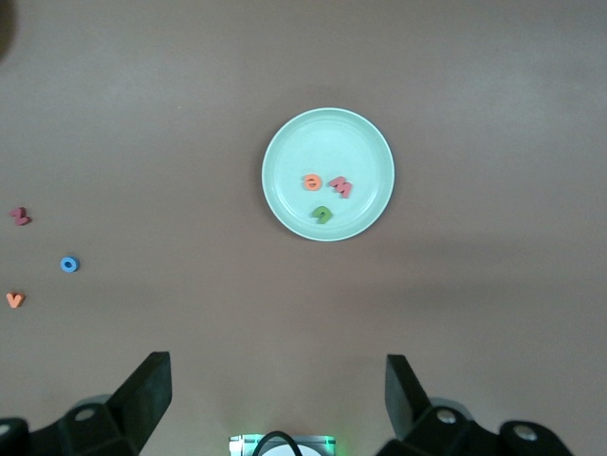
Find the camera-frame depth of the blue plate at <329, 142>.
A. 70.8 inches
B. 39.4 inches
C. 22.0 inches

C.

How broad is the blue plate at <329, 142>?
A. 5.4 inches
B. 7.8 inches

B.

